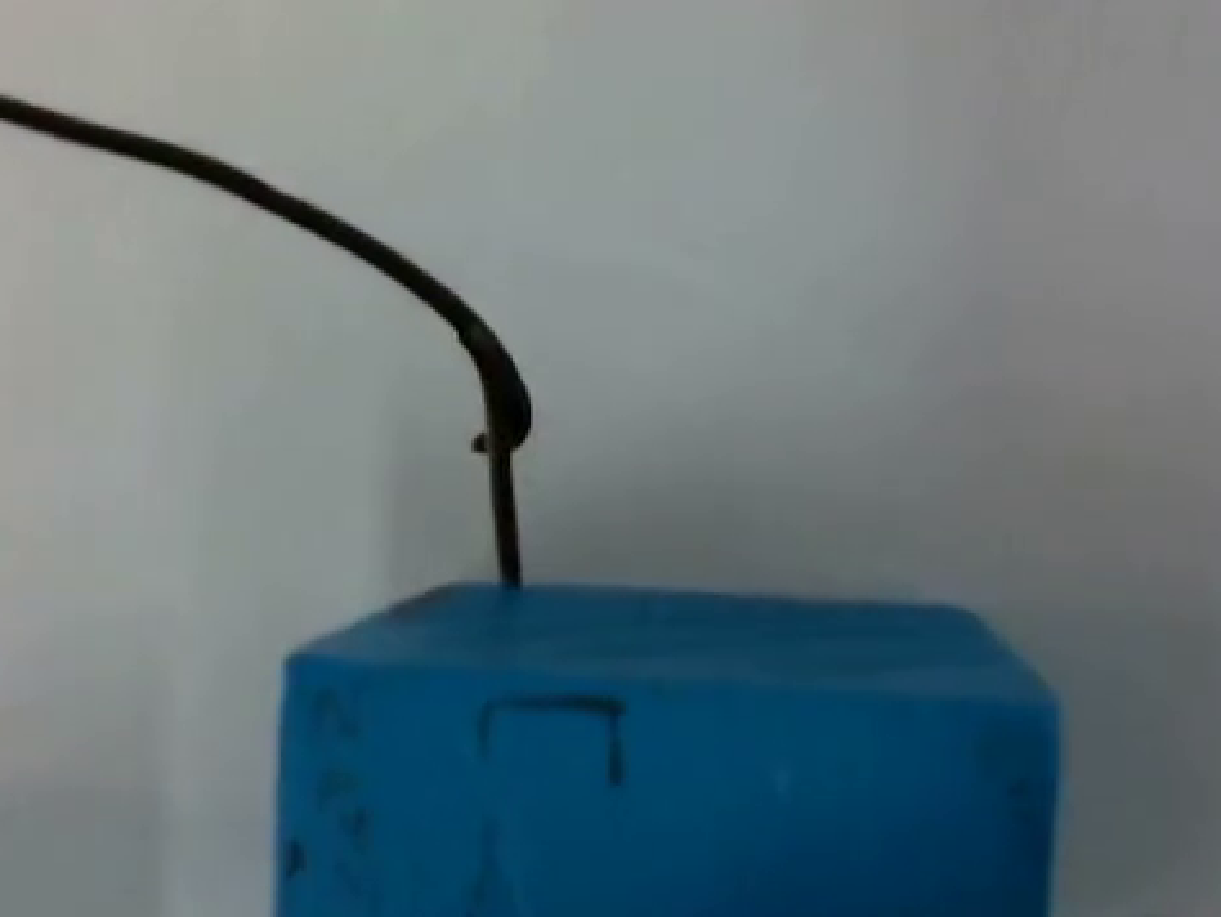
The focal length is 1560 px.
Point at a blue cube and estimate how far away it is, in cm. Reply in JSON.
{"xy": [663, 884], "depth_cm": 10.1}
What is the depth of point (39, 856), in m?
0.164
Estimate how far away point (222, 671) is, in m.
0.158
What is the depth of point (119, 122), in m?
0.154
